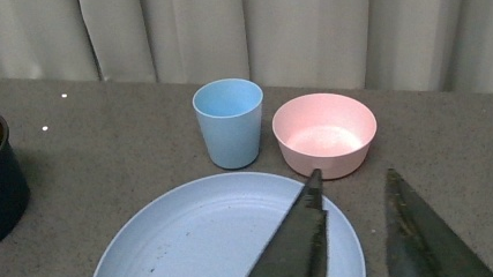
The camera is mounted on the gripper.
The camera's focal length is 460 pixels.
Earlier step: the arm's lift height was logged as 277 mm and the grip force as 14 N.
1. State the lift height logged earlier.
277 mm
2. The blue plate located at (x=166, y=269) — how far ahead of the fingertips along the approach axis?
18.7 centimetres
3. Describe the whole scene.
Some tableware sits on a dark speckled surface in front of a pale curtain or panelled backdrop. A pale blue plate is in front, with a blue cup and a pink bowl behind it. Dark gripper fingers reach in from the bottom, and part of a dark object shows at the left edge.
4. How far does the blue plate located at (x=166, y=269) sit to either side of the jaws?
left 13.0 centimetres
5. Looking through the gripper camera, what's the vertical distance between the gripper's aim line and the blue plate located at (x=166, y=269)?
down 27.8 centimetres
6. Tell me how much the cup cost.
Can't tell from the photo.
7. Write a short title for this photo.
Gripper Over a Table Setting
